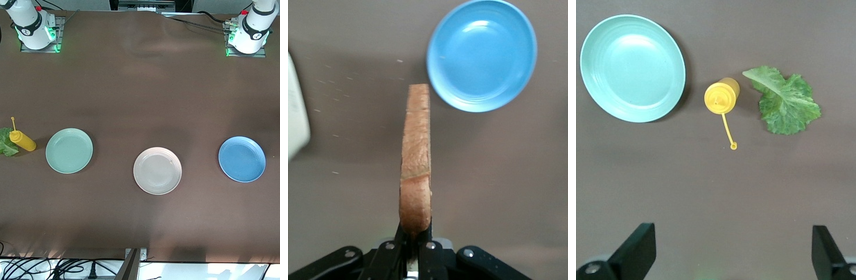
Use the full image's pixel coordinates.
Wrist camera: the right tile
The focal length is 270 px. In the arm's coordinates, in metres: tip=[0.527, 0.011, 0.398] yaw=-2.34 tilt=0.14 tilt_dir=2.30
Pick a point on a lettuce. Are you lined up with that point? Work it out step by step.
Lettuce: pixel (786, 100)
Going straight down, the gripper lands at: (747, 113)
Gap right in the picture ≈ 0.075 m
Gap up in the picture ≈ 0.030 m
Picture right, in the arm's axes = (cos(yaw), sin(yaw)) = (cos(-2.34), sin(-2.34)) = (-0.696, -0.718)
Picture up, in the arm's axes = (-sin(yaw), cos(yaw)) = (0.718, -0.696)
Move = gap right * picture right + gap up * picture up = 0.075 * (-0.696, -0.718) + 0.030 * (0.718, -0.696) = (-0.031, -0.075) m
New position = tip + move = (0.527, 0.011) + (-0.031, -0.075) = (0.496, -0.064) m
Length of the move = sqrt((-0.031)^2 + (-0.075)^2) = 0.081 m
Lined up (within 0.02 m)? 0.081 >= 0.02, so no
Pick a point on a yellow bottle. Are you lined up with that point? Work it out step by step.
Yellow bottle: pixel (721, 97)
Going straight down, the gripper lands at: (747, 113)
Gap right in the picture ≈ -0.035 m
Gap up in the picture ≈ 0.052 m
Picture right, in the arm's axes = (cos(yaw), sin(yaw)) = (cos(-2.34), sin(-2.34)) = (-0.696, -0.718)
Picture up, in the arm's axes = (-sin(yaw), cos(yaw)) = (0.718, -0.696)
Move = gap right * picture right + gap up * picture up = -0.035 * (-0.696, -0.718) + 0.052 * (0.718, -0.696) = (0.062, -0.011) m
New position = tip + move = (0.527, 0.011) + (0.062, -0.011) = (0.589, 0.000) m
Length of the move = sqrt(0.062^2 + (-0.011)^2) = 0.063 m
Lined up (within 0.02 m)? 0.063 >= 0.02, so no
